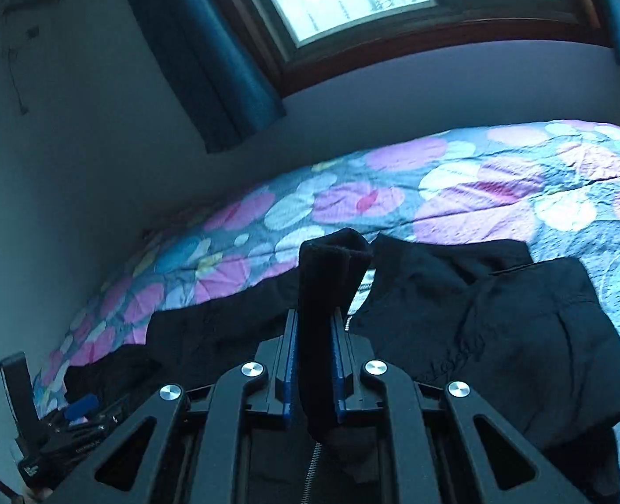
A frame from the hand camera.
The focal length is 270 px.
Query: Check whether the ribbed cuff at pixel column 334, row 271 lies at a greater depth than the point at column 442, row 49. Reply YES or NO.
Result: NO
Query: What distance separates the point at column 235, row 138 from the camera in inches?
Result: 26.4 inches
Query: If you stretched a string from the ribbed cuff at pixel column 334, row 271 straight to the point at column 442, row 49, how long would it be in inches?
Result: 28.2 inches
